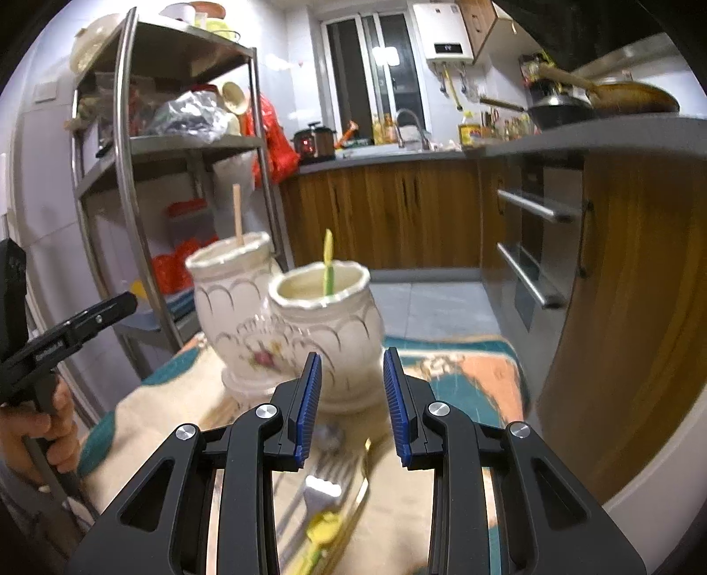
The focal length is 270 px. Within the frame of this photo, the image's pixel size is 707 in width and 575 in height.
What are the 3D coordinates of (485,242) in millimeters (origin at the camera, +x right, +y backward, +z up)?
(728, -1371, 279)

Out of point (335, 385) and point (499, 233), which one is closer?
point (335, 385)

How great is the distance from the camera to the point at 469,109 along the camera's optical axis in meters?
1.521

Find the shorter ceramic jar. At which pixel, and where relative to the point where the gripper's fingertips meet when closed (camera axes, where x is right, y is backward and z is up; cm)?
(328, 318), offset (-1.9, -5.7, 1.9)

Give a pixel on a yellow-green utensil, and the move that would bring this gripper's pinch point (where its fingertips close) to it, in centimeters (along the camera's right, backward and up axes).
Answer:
(328, 262), offset (-2.4, -11.0, 6.3)

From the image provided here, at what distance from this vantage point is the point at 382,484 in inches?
6.34

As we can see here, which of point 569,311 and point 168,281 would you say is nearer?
point 569,311

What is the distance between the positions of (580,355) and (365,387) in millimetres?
478

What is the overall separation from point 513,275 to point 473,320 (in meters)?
0.391

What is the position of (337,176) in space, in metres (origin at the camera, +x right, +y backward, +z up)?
(-0.099, -1.490, 0.679)

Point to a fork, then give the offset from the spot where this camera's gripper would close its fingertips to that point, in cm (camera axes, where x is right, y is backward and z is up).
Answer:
(328, 468), offset (-2.1, -5.1, -10.0)

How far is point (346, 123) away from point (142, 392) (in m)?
2.273

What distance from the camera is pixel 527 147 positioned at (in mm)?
536

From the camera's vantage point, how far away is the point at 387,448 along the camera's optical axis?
0.628 feet

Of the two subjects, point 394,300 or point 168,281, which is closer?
point 168,281

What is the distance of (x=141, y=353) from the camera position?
0.695 m

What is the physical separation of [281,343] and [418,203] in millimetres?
1429

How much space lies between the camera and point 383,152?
185.3cm

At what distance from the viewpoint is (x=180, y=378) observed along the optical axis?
0.952 feet

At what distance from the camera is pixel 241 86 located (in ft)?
3.561
